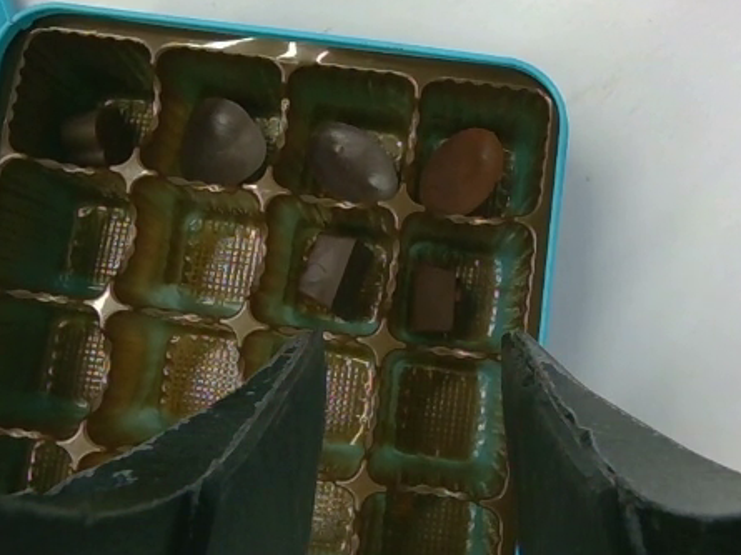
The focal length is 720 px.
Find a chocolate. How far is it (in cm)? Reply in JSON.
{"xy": [465, 165], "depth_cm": 23.4}
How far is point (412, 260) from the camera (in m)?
0.239
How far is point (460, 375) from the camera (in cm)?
24.1
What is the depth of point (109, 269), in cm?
24.4
